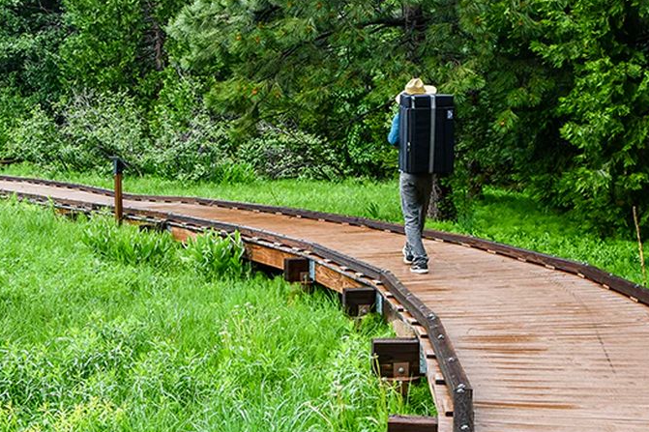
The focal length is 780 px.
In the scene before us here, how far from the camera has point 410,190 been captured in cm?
834

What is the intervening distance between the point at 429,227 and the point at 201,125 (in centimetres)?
1087

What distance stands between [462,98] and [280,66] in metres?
3.15

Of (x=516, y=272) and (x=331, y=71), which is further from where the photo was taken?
(x=331, y=71)

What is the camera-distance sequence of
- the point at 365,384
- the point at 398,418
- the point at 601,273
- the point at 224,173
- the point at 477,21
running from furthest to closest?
the point at 224,173 → the point at 477,21 → the point at 601,273 → the point at 365,384 → the point at 398,418

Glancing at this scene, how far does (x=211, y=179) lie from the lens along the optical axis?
72.7 ft

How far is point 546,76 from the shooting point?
13167 millimetres

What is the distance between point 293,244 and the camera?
34.8 feet

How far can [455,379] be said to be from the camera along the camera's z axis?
4764 mm

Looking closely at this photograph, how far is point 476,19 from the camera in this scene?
11.6 meters

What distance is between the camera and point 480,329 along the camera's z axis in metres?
6.61

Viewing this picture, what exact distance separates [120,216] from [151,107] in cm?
1306

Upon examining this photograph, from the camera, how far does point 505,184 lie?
18114 mm

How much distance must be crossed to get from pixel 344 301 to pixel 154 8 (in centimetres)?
2073

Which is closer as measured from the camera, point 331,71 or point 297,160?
point 331,71

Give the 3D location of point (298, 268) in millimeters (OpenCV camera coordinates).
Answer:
(-320, 658, 9967)

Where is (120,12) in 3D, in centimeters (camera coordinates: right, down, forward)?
(-659, -664, 2560)

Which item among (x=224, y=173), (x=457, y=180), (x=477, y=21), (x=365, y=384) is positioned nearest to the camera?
(x=365, y=384)

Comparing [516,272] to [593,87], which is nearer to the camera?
[516,272]

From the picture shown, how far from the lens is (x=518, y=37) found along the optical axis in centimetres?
1325

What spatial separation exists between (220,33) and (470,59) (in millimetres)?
4124

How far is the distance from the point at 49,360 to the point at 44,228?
268 inches

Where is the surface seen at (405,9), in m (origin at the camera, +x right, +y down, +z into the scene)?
(1.41, -3.59, 13.31)
